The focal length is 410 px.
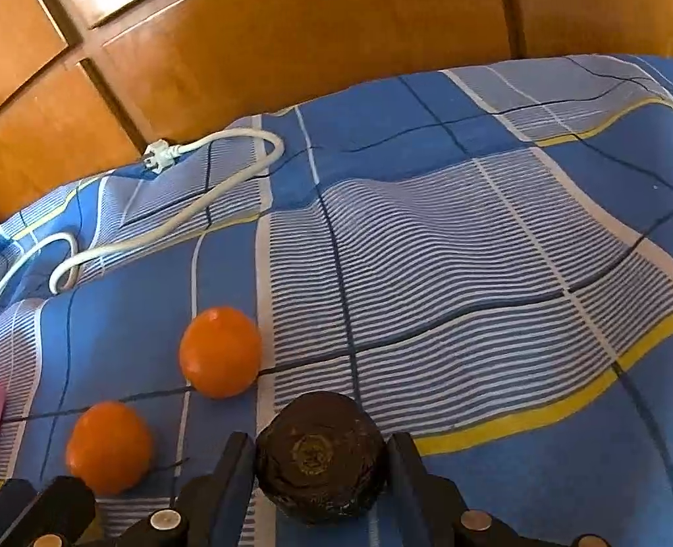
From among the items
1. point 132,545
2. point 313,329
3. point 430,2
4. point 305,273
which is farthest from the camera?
point 430,2

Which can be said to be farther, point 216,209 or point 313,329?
point 216,209

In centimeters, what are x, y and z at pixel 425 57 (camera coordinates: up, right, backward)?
(21.3, 8.7, -34.9)

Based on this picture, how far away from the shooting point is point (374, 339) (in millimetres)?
161

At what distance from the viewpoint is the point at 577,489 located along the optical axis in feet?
0.309

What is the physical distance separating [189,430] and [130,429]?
0.028 metres

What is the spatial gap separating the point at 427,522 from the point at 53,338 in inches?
10.11

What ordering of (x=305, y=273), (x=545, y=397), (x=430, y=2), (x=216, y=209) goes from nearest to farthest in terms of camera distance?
1. (x=545, y=397)
2. (x=305, y=273)
3. (x=216, y=209)
4. (x=430, y=2)

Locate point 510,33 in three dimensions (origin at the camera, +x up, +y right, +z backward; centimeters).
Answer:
(24.9, 17.6, -33.2)

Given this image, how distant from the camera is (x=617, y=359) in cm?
11.5

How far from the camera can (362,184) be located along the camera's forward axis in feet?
0.762

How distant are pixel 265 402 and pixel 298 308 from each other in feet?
0.153

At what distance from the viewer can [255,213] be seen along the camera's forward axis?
0.246 m

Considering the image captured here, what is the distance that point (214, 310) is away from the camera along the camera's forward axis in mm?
162

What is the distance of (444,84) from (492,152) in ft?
0.373

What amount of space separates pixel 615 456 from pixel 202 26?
1.334 feet

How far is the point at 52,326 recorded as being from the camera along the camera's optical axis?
0.735ft

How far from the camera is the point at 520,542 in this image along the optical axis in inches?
2.42

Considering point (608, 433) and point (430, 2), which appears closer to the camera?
point (608, 433)

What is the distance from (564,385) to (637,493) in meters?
0.048

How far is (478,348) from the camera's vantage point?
0.471ft

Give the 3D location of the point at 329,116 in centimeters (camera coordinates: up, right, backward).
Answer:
(12.6, -0.5, -30.7)

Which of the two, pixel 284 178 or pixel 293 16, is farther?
pixel 293 16
